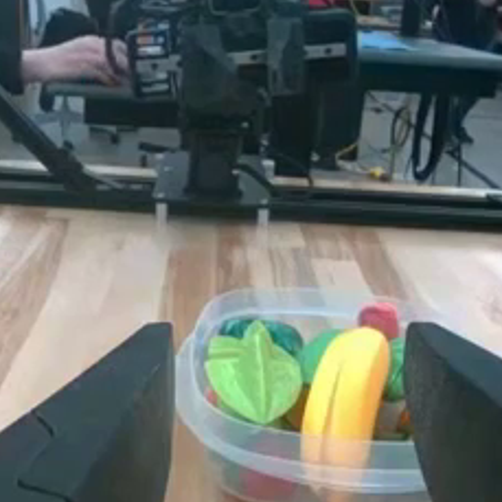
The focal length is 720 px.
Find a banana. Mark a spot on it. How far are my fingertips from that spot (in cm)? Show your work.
Where the fingertips would meet: at (294, 350), depth ≈ 10.9 cm
Banana: at (349, 378), depth ≈ 34.2 cm
Ahead = object depth - fingertip depth = 34.2 - 10.9 = 23.3 cm
Right of the fingertips ≈ 4.9 cm
Down from the fingertips ≈ 5.3 cm
Straight-line distance = sqrt(ahead^2 + right^2 + down^2) = sqrt(23.3^2 + 4.9^2 + 5.3^2) = 24.4 cm
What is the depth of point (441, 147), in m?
1.479
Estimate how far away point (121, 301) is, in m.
0.558
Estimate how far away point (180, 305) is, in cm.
55.6
